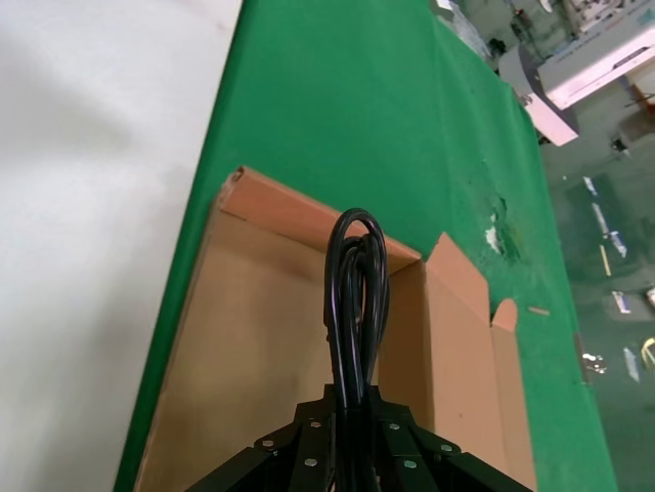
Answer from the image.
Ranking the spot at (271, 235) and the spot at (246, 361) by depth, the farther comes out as the spot at (271, 235).
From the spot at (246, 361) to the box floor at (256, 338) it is 0.018 metres.
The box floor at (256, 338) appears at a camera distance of 0.284 metres.
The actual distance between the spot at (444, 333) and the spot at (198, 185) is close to 0.236 metres.
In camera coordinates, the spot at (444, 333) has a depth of 0.345 metres.
